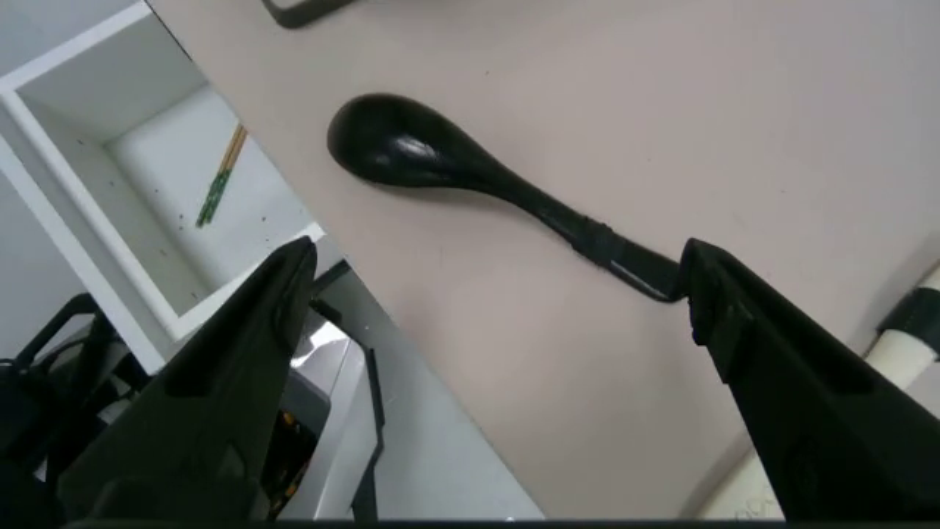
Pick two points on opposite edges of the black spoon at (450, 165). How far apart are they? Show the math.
Physical size ≈ 13.1 cm
Endpoints: (335, 117), (629, 239)
Size in pixels = √((629 − 335)² + (239 − 117)²) = 318 px
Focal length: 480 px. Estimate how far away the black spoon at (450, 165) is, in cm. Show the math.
Distance from the camera = focal length × physical size / size in pixels = 480 × 13.1 / 318 = 19.8 cm
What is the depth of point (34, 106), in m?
0.494
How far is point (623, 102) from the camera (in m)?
0.220
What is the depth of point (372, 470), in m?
0.745
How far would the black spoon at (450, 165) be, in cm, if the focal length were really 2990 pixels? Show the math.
Distance from the camera = focal length × physical size / size in pixels = 2990 × 13.1 / 318 = 123.2 cm
